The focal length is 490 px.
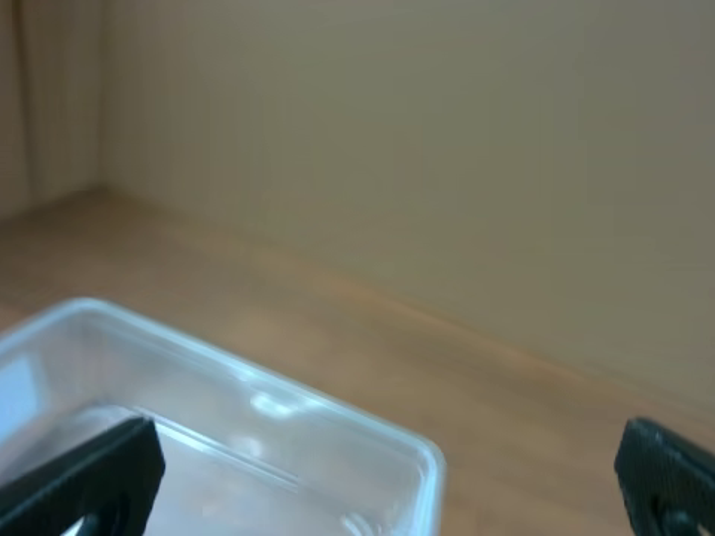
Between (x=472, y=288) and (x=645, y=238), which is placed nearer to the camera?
(x=645, y=238)

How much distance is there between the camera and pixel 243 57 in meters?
0.590

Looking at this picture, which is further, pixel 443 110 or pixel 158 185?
pixel 158 185

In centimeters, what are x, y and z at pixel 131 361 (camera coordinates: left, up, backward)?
(20.3, -8.4, -45.3)

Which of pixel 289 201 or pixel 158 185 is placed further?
pixel 158 185

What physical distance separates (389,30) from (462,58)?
86 millimetres

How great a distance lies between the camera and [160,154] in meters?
0.690

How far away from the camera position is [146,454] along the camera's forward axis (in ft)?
0.305

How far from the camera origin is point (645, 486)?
0.268ft

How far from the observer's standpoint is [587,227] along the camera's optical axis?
1.824ft

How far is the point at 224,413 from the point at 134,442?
15.12 inches

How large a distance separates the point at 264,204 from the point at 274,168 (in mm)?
56

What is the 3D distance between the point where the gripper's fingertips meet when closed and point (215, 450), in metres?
0.366

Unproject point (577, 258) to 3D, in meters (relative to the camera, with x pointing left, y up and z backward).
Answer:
(-0.271, 0.012, -0.577)

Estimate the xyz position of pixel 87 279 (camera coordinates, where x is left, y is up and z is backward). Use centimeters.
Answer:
(29.7, -1.2, -55.5)

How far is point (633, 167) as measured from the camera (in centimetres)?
51.1

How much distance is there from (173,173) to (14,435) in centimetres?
40.5

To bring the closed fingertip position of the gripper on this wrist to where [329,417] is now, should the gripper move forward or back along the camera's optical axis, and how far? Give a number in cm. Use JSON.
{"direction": "forward", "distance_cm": 27.2}

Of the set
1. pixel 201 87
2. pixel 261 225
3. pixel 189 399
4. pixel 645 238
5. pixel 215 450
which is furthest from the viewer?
pixel 261 225

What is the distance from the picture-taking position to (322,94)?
1.910 feet

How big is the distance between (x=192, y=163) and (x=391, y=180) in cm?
28.0

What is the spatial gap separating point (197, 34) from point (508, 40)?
0.367 metres

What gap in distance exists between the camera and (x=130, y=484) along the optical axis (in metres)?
0.087

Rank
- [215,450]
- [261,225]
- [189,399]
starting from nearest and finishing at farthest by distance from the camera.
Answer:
[215,450] → [189,399] → [261,225]

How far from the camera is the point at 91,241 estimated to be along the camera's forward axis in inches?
24.03

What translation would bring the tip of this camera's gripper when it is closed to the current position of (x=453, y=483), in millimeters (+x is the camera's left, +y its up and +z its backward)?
(-84, -167, -349)

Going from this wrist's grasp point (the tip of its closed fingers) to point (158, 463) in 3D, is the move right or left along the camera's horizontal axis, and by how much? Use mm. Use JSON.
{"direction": "left", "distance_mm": 45}
